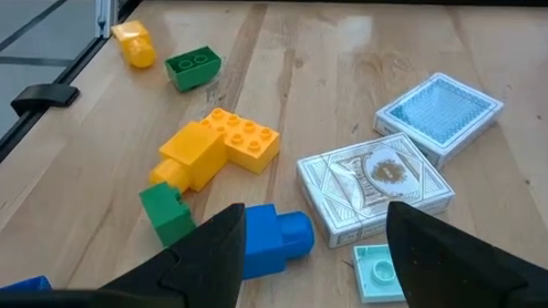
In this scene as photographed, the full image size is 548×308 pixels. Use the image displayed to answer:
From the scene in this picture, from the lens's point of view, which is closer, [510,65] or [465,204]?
[465,204]

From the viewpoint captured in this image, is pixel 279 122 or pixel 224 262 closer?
pixel 224 262

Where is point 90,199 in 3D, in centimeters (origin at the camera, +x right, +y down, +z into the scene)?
(-13.7, 3.4, 26.9)

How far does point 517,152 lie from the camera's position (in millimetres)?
282

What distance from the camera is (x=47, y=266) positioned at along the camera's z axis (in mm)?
233

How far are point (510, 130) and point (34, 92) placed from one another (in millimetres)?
441

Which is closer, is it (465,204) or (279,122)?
(465,204)

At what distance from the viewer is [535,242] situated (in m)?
0.228

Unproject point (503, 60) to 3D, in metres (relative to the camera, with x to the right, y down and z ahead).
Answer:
(0.242, -0.099, 0.370)

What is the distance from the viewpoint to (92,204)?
0.266 m

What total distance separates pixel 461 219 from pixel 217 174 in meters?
0.178

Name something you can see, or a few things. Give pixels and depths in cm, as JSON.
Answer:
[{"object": "green brick", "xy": [171, 211], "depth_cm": 22.1}, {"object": "blue brick", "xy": [277, 232], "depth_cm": 20.8}, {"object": "yellow brick", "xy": [218, 142], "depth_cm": 26.8}]

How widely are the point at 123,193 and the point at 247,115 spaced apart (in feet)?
0.404

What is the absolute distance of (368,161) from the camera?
0.257 m

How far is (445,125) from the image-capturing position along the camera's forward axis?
279 mm

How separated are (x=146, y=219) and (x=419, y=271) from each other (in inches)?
8.35

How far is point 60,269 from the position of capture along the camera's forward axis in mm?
231

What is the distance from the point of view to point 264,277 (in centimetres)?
22.1
